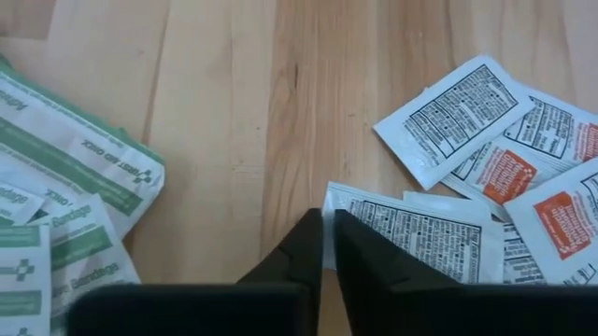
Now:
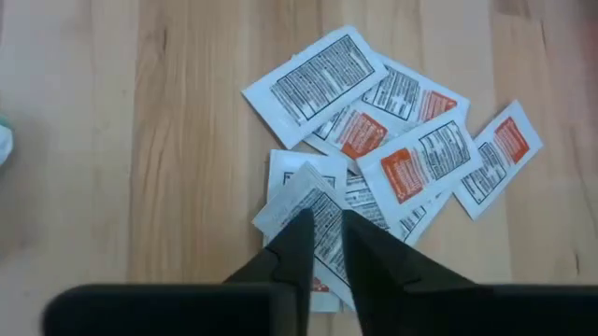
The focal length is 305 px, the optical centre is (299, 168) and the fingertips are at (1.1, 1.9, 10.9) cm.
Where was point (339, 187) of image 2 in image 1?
[484, 235]
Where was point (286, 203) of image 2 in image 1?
[424, 251]
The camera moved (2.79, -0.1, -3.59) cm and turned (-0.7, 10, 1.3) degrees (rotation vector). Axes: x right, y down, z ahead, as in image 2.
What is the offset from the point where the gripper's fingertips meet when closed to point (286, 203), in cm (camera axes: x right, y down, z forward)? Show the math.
Match in image 1: (424, 251)
Lens distortion: small
Without the rotation = (424, 251) rotated by (0.7, -10, -1.3) degrees = (367, 241)
Shift in x = 367 − 286 = 81 px
Pixels from centre = 367 − 299 = 68 px
Depth = (focal length × move right − pixels from centre × move ahead) / shift = (305 × 2.79 − 68 × (-3.59)) / 81 = (850.95 − (-244.12)) / 81 = 1095.07 / 81 = 13.5 cm
Right of the camera = (x − centre x) × depth / focal length = (286 − 299) × 13.5 / 305 = -0.6 cm
Down from the camera = (y − centre y) × depth / focal length = (203 − 168) × 13.5 / 305 = 1.5 cm
From the fingertips = (right, down, depth) − fingertips = (-0.6, 1.5, 13.5) − (1.1, 1.9, 10.9) = (-1.7, -0.4, 2.6) cm
Would the fingertips close on that exact spot? no
